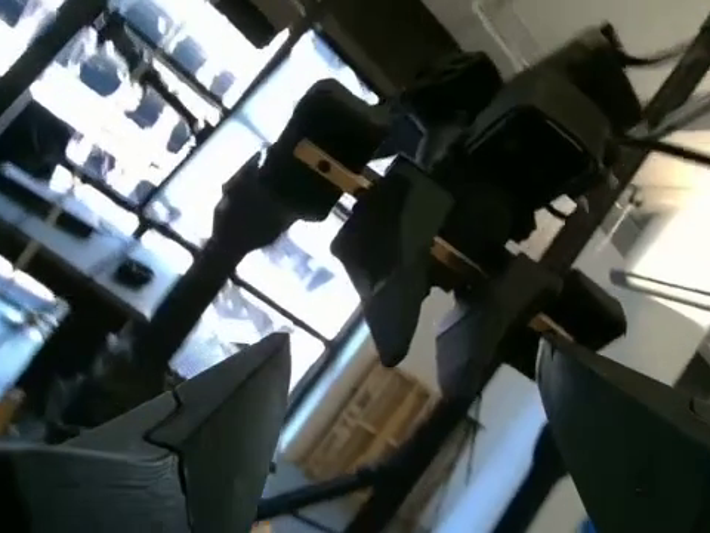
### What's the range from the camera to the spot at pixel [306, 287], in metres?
3.549m

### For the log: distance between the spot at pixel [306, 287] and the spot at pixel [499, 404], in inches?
66.1in

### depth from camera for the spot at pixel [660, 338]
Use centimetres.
319.8cm

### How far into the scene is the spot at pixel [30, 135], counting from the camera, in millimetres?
2651mm

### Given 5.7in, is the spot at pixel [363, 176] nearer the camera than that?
no

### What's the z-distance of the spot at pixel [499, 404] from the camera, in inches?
139.3in

